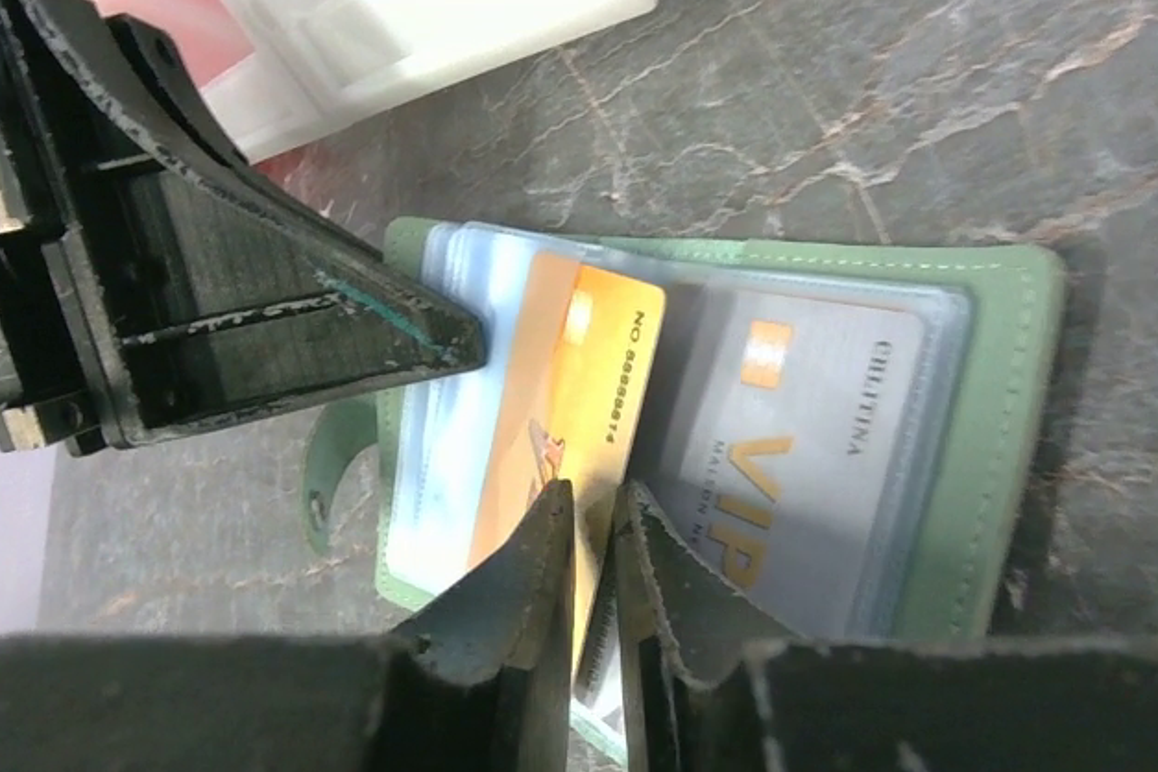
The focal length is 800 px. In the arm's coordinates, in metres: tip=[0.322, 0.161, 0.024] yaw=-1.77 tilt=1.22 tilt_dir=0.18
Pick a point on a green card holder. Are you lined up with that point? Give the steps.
Green card holder: pixel (1007, 274)
Spot straight below the gripper: (595, 494)
Error right in the picture ≈ 0.071 m
Error up in the picture ≈ 0.030 m
Picture right, in the arm's axes = (cos(yaw), sin(yaw)) = (cos(-1.77), sin(-1.77)) = (-0.198, -0.980)
Picture up, in the arm's axes = (-sin(yaw), cos(yaw)) = (0.980, -0.198)
Move = error right × picture right + error up × picture up = 0.071 × (-0.198, -0.980) + 0.030 × (0.980, -0.198) = (0.015, -0.076) m
New position = tip + move = (0.322, 0.161) + (0.015, -0.076) = (0.337, 0.085) m
Distance to move = √(0.015² + (-0.076)²) = 0.077 m
Lined up (within 0.02 m)? 0.077 ≥ 0.02, so no
